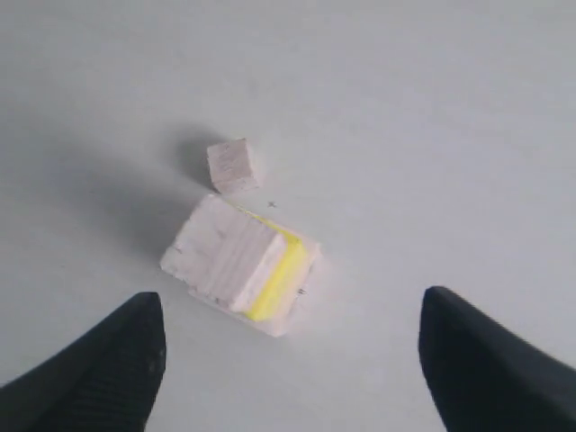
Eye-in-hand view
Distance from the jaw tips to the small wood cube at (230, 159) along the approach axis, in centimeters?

30.6

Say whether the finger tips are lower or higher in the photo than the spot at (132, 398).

higher

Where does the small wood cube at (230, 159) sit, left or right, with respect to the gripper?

left

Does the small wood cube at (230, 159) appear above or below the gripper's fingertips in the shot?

above

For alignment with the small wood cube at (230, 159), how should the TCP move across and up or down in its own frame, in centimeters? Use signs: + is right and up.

[-5.1, -4.0]

